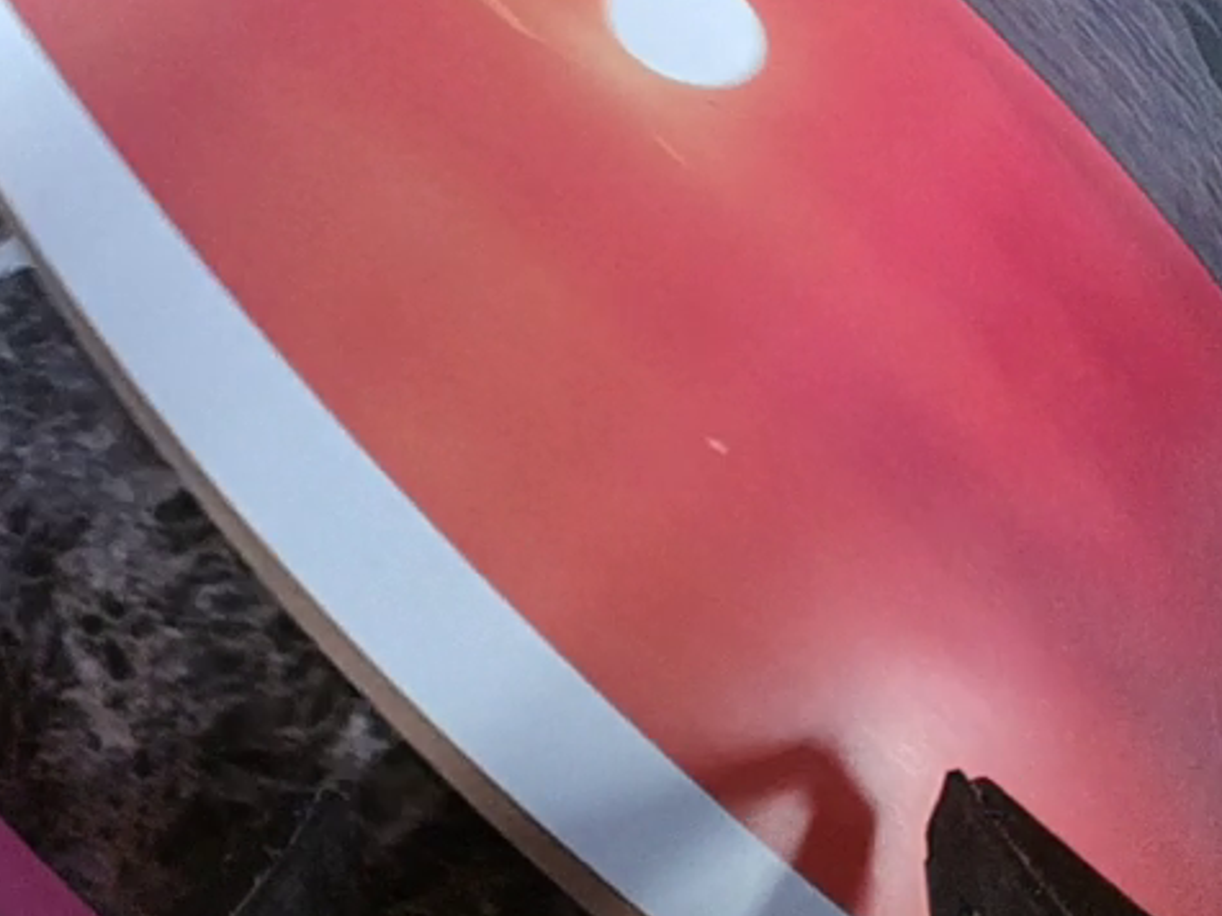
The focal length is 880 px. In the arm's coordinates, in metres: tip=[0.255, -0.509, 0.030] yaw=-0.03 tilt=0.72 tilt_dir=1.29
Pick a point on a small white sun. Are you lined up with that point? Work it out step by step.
Small white sun: pixel (680, 19)
Where the gripper would land if lowered vertically: (628, 819)
Error right in the image: about 0.009 m
Error up in the image: about 0.116 m
Image right, in the arm's axes = (cos(yaw), sin(yaw)) = (cos(-0.03), sin(-0.03)) = (1.000, -0.030)
Image up, in the arm's axes = (-sin(yaw), cos(yaw)) = (0.030, 1.000)
Move = error right * image right + error up * image up = 0.009 * (1.000, -0.030) + 0.116 * (0.030, 1.000) = (0.012, 0.116) m
Target = tip + move = (0.255, -0.509) + (0.012, 0.116) = (0.267, -0.393) m
Distance to move = sqrt(0.012^2 + 0.116^2) = 0.117 m
Lined up (within 0.02 m)? 0.117 >= 0.02, so no
